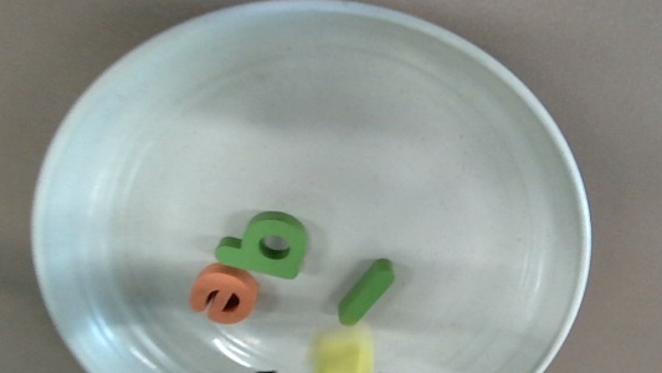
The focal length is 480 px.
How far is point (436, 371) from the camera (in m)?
0.22
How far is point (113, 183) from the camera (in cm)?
16.9
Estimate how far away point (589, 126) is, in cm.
17.9
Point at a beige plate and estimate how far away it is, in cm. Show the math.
Location: (371, 115)
Endpoints: (46, 153), (577, 314)
Span in the image = √((577 − 46)² + (314 − 153)²) = 555 px
Physical span ≈ 19.4 cm
Depth = focal length × physical span / span in the image = 480 × 19.4 / 555 = 16.8 cm
